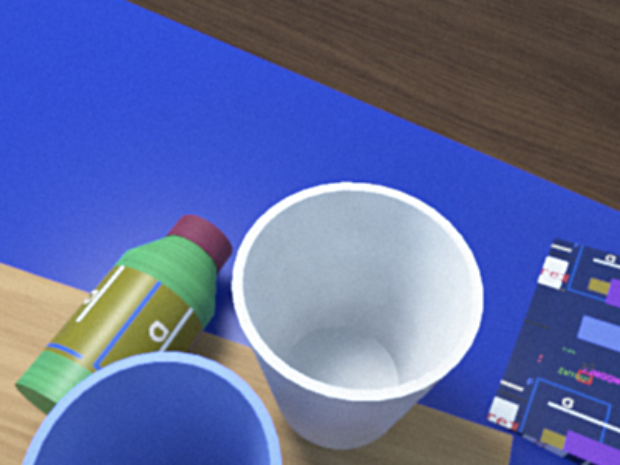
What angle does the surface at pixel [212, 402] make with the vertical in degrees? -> 7
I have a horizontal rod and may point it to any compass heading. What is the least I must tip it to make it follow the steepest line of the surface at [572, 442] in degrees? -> 12
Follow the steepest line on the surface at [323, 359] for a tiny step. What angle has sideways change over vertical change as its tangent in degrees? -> 90
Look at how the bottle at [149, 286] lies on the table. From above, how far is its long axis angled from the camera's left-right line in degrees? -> 63
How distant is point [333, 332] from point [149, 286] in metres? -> 0.089
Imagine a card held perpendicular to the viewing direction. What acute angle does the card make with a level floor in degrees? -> 35
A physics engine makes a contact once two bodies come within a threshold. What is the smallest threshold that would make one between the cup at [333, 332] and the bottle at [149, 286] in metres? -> 0.028
